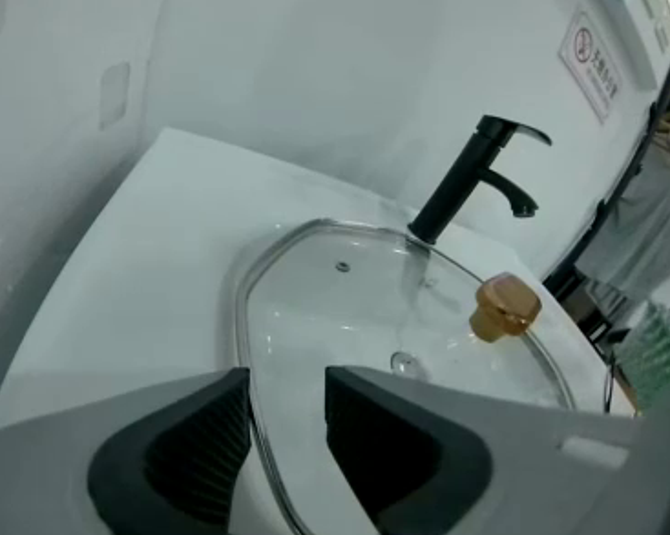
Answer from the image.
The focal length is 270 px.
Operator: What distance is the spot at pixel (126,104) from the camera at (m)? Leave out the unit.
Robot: 0.20
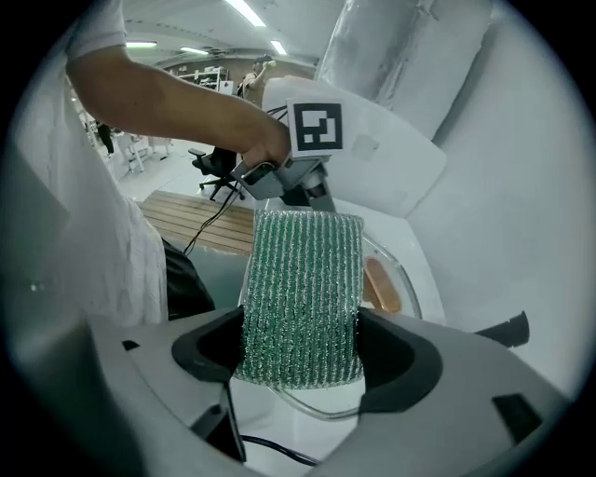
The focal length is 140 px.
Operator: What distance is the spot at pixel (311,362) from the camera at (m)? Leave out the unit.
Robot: 0.07
